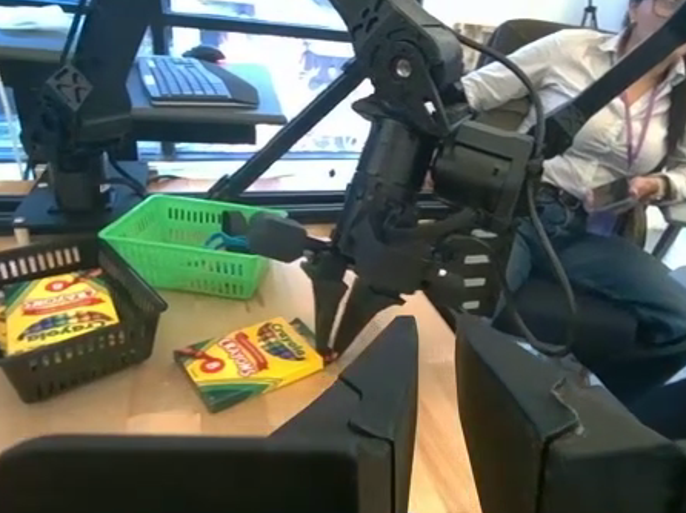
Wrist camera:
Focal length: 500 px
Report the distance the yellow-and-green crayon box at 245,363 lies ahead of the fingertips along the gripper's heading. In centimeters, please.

24.1

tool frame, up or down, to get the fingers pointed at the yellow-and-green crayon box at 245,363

down

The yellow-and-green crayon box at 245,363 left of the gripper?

yes

